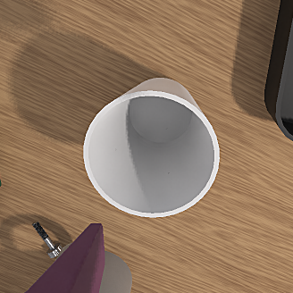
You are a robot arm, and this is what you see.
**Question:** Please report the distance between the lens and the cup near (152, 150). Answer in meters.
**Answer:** 0.340m

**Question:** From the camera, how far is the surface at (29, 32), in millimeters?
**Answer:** 335mm

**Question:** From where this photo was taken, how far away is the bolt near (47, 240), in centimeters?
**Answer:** 39.0cm

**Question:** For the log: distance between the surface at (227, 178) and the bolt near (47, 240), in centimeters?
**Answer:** 17.2cm

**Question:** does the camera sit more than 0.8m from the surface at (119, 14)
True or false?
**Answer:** False

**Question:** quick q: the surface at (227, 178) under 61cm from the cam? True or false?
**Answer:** True

